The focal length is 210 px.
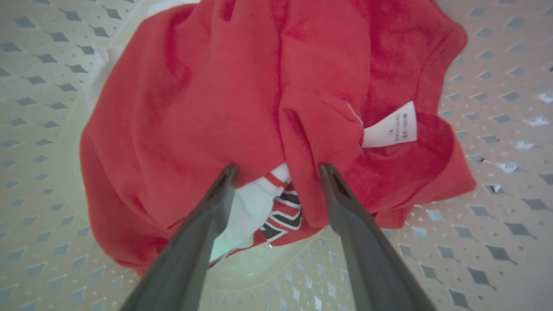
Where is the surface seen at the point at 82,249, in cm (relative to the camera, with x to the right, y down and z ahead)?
(-13.1, 6.8, 13.6)

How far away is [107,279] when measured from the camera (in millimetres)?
140

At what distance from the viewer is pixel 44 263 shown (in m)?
0.114

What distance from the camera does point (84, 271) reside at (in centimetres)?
13.1

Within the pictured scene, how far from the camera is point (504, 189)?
0.326ft

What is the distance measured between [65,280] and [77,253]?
1.7cm

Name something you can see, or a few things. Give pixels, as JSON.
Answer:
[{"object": "red clothing", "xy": [259, 86]}, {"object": "white label", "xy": [391, 126]}]

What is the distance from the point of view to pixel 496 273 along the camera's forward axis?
87 mm

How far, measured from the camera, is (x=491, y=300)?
0.275ft

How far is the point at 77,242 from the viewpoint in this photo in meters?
0.133

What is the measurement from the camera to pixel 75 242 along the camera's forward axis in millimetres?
132

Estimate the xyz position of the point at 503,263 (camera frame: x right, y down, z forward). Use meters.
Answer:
(0.101, 0.051, 0.087)
